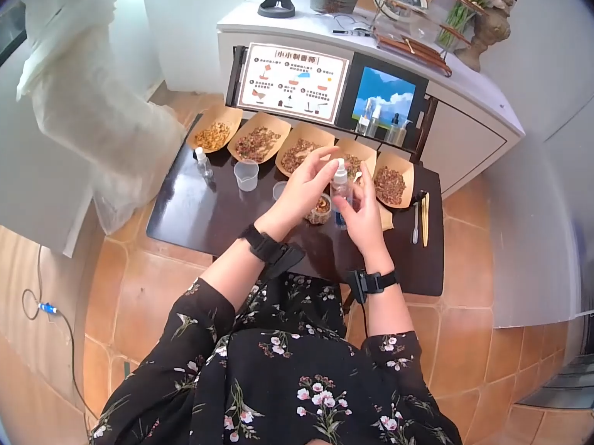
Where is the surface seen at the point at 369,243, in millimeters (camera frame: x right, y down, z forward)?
(116, 34, 368)

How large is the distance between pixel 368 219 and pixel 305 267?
1.083 ft

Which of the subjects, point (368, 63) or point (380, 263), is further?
point (368, 63)

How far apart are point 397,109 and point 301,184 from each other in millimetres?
516

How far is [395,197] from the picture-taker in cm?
61.1

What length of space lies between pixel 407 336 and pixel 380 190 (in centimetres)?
37.8

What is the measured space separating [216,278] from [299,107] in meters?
0.55

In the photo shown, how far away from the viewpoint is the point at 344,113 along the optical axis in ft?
2.15

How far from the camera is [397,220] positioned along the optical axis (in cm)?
62.7

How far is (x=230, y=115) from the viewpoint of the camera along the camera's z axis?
0.63 meters

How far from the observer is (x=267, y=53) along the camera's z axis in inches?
22.61

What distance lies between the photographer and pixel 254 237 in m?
0.34

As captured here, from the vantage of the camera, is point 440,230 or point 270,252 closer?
point 270,252

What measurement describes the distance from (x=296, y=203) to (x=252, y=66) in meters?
0.53

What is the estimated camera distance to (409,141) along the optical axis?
0.67 meters

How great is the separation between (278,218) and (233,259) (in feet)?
0.29

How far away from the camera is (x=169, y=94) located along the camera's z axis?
1.54 m

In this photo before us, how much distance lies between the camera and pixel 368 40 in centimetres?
59.8

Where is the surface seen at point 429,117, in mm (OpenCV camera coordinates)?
(433, -343, 632)

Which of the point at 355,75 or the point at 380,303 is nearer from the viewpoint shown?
the point at 380,303

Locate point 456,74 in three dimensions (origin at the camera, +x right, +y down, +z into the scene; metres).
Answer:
(0.799, -0.740, 0.805)
